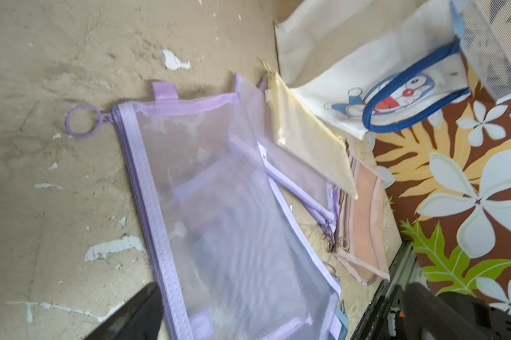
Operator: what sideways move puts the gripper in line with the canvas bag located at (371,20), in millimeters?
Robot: Right 121 millimeters.
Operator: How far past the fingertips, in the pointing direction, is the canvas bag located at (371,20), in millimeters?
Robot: 318 millimeters.
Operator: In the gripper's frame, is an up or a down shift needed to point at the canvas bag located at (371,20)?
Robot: Up.
